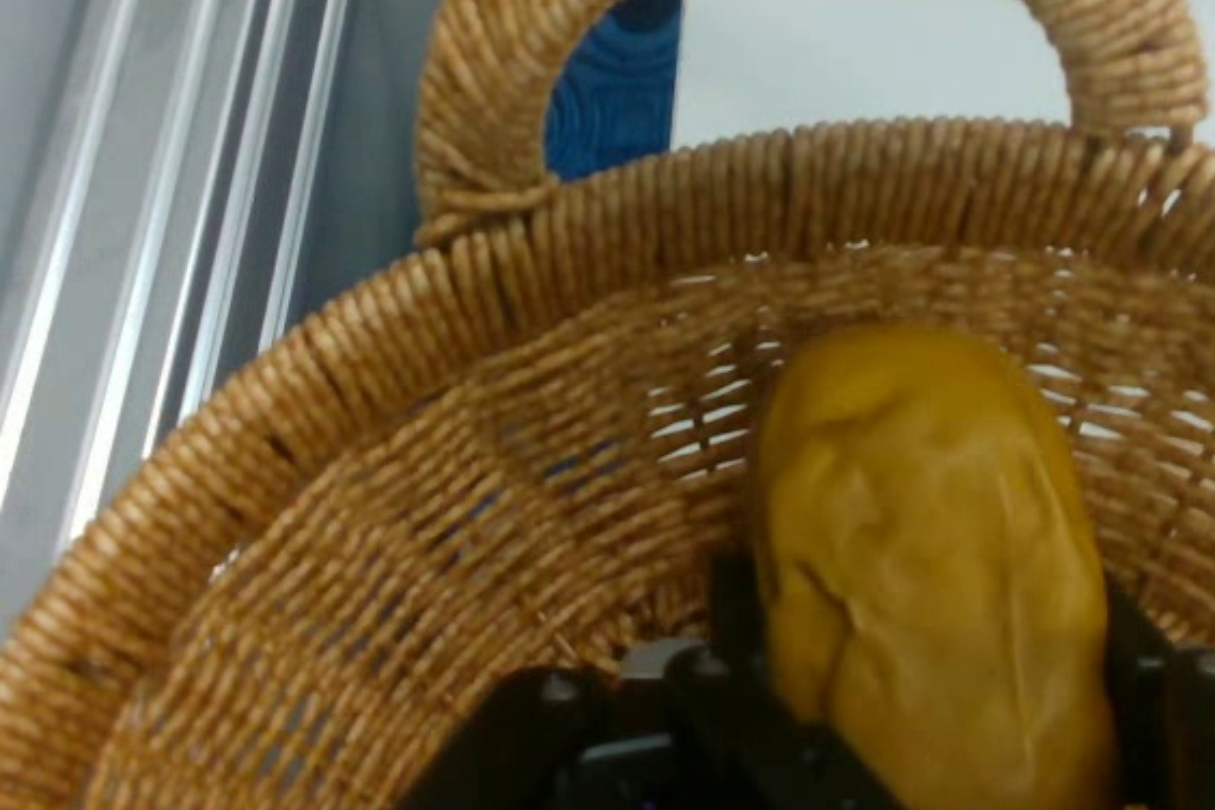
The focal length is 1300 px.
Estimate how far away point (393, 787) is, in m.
0.226
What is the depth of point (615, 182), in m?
0.185
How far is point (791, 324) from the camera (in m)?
0.204
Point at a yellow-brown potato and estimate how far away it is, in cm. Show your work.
Location: (929, 559)
Opposite edges: (758, 587), (1102, 560)
Apparent size = √((1102 - 758)² + (587 - 560)²) = 345 px
True size ≈ 4.1 cm
Distance from the camera = focal length × true size / apparent size = 1300 × 4.1 / 345 = 15.4 cm
